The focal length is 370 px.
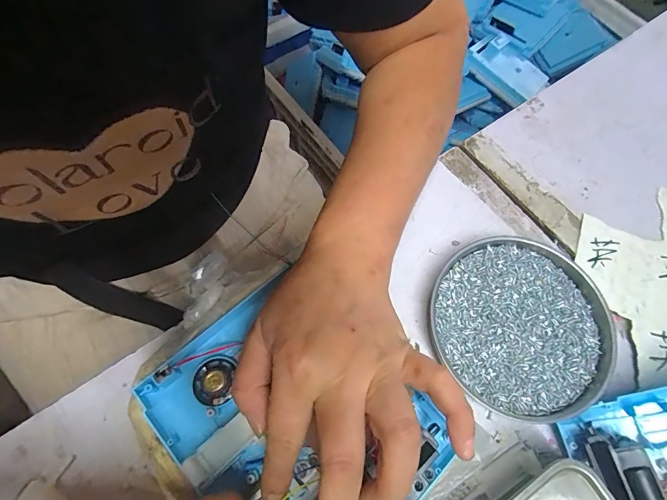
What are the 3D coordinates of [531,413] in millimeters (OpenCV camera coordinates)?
(141, 116, 256)

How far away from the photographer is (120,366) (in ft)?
0.929

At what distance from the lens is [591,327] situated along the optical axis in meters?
0.280

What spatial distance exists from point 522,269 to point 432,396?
16.4 cm

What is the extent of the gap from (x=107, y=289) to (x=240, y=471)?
0.201 metres

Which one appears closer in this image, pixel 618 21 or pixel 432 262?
pixel 432 262

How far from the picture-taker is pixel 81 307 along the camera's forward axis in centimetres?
35.8

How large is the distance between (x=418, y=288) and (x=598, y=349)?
14.2cm

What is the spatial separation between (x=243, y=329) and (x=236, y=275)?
2.05 inches

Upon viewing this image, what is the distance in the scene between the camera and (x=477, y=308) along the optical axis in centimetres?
29.4

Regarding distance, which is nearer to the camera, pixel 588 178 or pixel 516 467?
pixel 516 467

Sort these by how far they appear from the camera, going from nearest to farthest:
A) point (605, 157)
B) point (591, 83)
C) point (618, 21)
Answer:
point (605, 157) < point (591, 83) < point (618, 21)

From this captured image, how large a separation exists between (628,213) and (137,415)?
16.79 inches

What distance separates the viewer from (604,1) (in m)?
0.855

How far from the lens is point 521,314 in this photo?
0.290m

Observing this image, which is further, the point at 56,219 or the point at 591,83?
the point at 591,83

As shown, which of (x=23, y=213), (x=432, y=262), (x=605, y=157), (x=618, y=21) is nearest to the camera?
(x=23, y=213)

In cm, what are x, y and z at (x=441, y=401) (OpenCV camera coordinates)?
(5.4, 7.5, 18.3)

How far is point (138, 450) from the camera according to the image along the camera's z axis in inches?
10.40

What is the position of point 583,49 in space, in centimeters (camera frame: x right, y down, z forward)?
(53.4, -42.6, 76.1)

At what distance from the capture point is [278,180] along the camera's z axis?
1.398ft

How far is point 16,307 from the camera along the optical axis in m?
0.345
